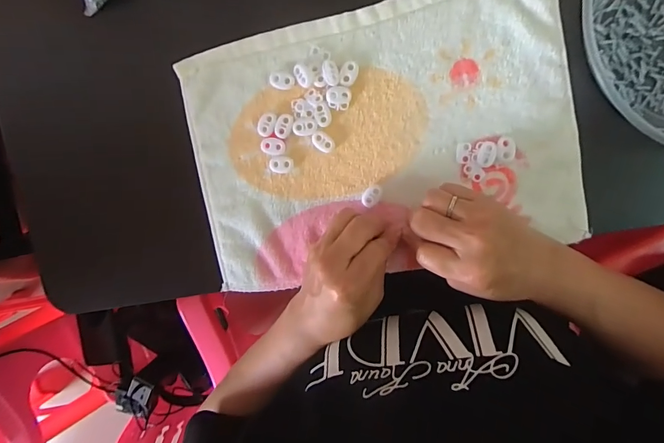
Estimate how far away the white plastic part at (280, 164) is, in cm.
36.5
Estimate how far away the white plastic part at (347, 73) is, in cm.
34.7
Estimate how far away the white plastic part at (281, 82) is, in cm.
35.5
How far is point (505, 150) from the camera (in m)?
0.338
